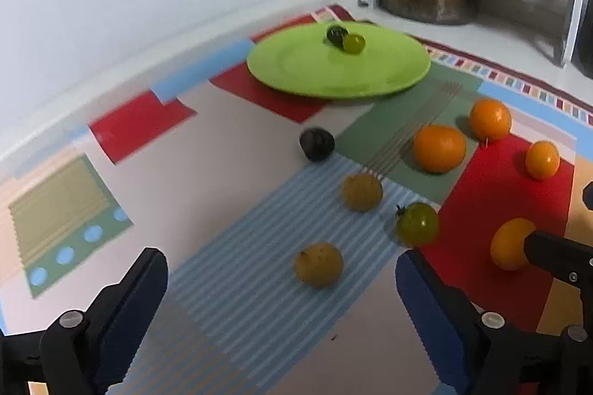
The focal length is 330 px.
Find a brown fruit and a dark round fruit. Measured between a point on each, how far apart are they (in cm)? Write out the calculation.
Brown fruit: at (361, 190), depth ≈ 21.2 cm
Dark round fruit: at (316, 141), depth ≈ 25.6 cm
Gap in the image plane ≈ 4.2 cm
Depth gap = 25.6 − 21.2 = 4.4 cm
Distance = √(gap in the image plane² + depth gap²) = √(4.2² + 4.4²) = 6.1 cm
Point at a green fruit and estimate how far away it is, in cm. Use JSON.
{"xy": [418, 224], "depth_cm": 18.5}
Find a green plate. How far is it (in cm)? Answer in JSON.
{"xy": [298, 61], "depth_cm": 40.2}
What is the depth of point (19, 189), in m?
0.27
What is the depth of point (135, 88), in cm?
35.8
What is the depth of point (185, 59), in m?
0.39
